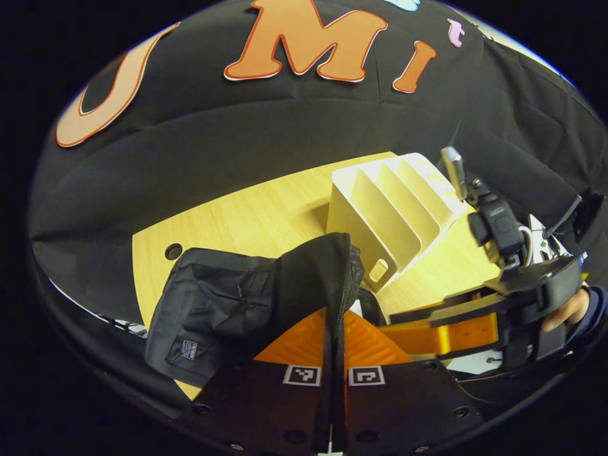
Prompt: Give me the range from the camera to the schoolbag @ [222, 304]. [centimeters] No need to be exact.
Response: 34 centimeters

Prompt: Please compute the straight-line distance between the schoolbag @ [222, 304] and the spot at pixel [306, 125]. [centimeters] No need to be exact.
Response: 56 centimeters

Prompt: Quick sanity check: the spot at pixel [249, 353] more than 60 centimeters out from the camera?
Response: No

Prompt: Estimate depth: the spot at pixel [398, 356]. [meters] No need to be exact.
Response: 0.07 meters

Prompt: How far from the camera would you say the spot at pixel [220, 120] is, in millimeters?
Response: 377 millimeters

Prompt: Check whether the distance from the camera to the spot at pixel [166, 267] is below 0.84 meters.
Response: Yes

